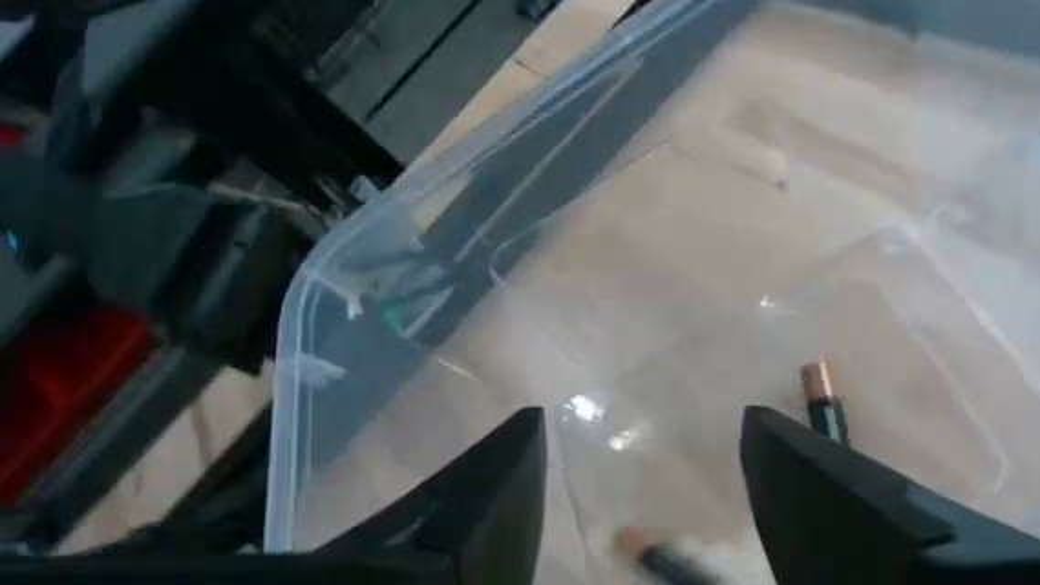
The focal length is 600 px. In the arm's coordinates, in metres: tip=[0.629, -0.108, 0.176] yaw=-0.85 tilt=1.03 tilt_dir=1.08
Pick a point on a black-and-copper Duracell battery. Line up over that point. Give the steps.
Black-and-copper Duracell battery: at (644, 549)
Where the gripper would land: (840, 580)
Offset right in the picture ~ -0.083 m
Offset up in the picture ~ 0.019 m
Picture right, in the arm's axes = (cos(yaw), sin(yaw)) = (cos(-0.85), sin(-0.85)) = (0.660, -0.751)
Picture up, in the arm's axes = (-sin(yaw), cos(yaw)) = (0.751, 0.660)
Move = offset right * picture right + offset up * picture up = -0.083 * (0.660, -0.751) + 0.019 * (0.751, 0.660) = (-0.041, 0.075) m
Goal = tip + move = (0.629, -0.108) + (-0.041, 0.075) = (0.588, -0.033) m
Distance to move = sqrt((-0.041)**2 + 0.075**2) = 0.085 m
Lined up before moving (within 0.02 m)? 0.085 >= 0.02, so no
